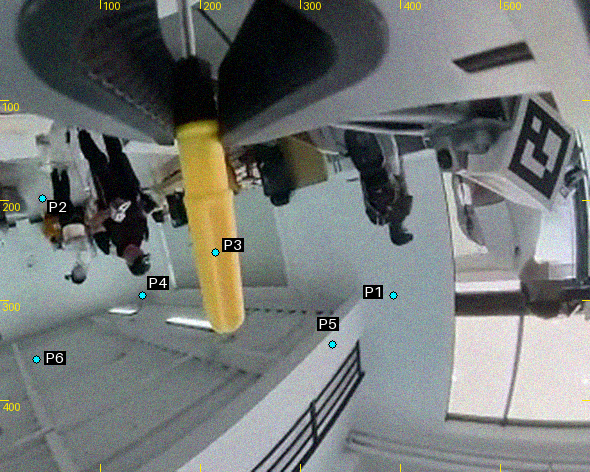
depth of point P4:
5.08m
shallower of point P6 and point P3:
point P3
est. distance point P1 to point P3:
3.90m
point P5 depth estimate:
2.77m
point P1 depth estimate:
3.68m
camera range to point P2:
3.15m
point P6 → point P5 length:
4.39m
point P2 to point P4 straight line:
2.95m
